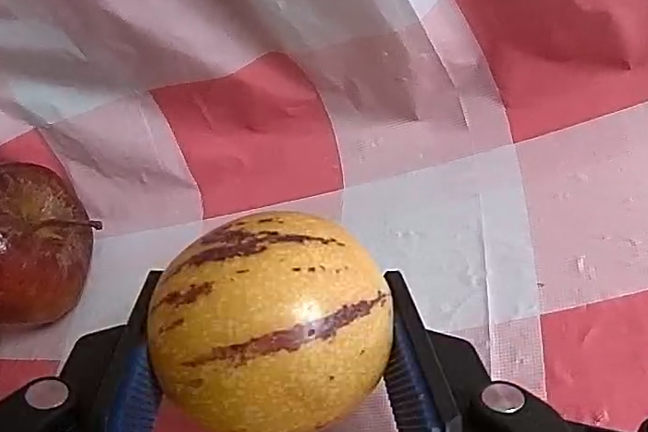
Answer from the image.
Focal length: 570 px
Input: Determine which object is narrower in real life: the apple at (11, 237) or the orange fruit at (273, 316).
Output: the orange fruit
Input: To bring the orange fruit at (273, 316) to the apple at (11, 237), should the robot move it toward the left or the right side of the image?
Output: left
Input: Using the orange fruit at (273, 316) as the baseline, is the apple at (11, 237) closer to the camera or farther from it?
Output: farther
